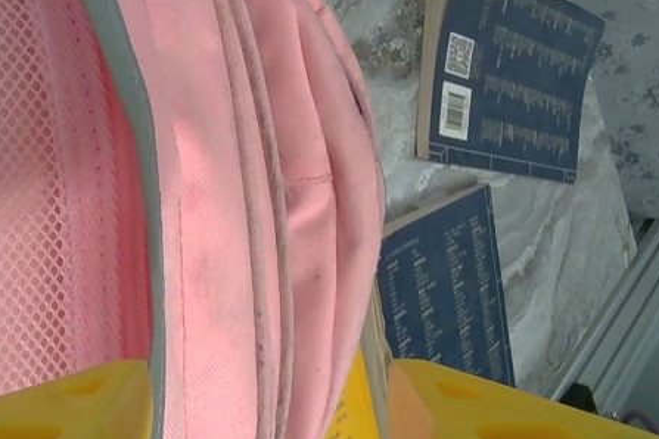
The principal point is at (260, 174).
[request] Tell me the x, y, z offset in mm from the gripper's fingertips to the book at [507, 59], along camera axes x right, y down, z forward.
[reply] [166, -113, 298]
